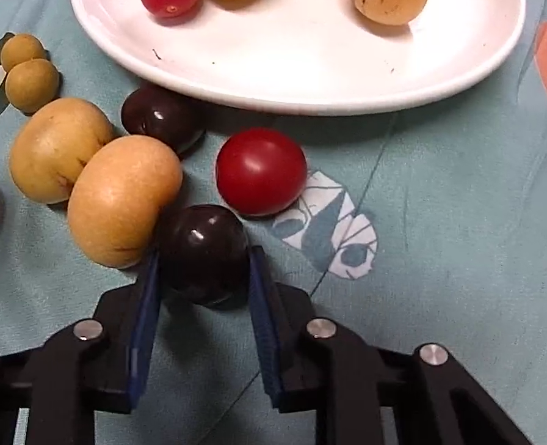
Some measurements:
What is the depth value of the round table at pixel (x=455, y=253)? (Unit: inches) approx. 5.3 in
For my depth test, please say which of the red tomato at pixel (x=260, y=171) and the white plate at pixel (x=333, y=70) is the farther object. the white plate
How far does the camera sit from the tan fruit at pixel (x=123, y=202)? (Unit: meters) approx. 0.103 m
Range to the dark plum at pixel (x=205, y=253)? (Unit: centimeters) approx. 10.6 cm
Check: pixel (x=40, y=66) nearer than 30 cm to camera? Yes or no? yes
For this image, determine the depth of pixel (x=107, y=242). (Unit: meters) approx. 0.105 m
